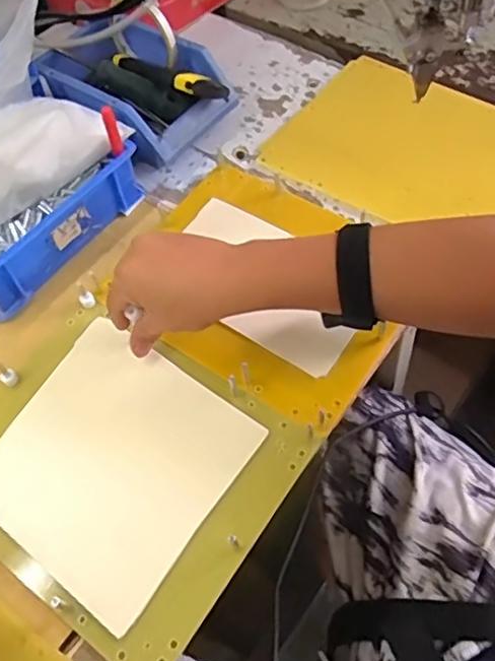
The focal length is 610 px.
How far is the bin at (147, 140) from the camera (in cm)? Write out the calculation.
Opposite edges: (37, 55), (172, 163)
Actual size ≈ 18.4 cm
Size in pixels = √((172 - 37)² + (163 - 55)²) = 173 px
Distance = focal length · actual size / size in pixels = 610 · 18.4 / 173 = 64.9 cm
